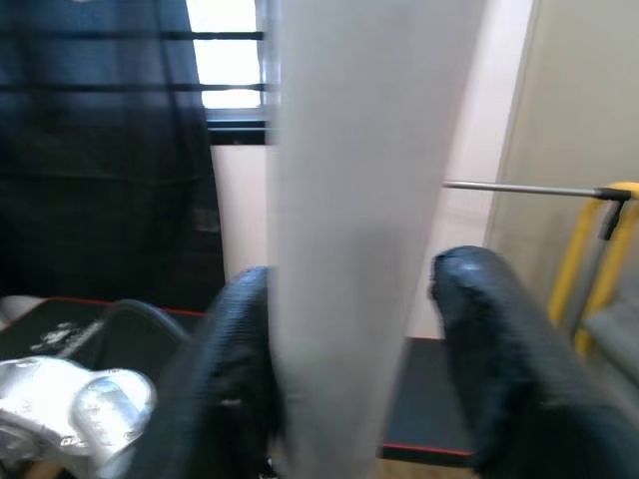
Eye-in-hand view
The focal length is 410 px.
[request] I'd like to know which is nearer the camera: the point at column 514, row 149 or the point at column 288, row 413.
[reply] The point at column 288, row 413, I think.
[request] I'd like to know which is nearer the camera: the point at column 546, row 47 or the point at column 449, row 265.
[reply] The point at column 449, row 265, I think.
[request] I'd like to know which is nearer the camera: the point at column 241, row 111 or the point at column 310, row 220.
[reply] The point at column 310, row 220, I think.
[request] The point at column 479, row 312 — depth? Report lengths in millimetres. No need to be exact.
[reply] 68 millimeters.
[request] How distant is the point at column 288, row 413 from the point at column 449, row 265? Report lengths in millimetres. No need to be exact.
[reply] Just about 41 millimeters.
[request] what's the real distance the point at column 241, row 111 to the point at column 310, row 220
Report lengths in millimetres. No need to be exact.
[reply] Around 977 millimeters, point to point.
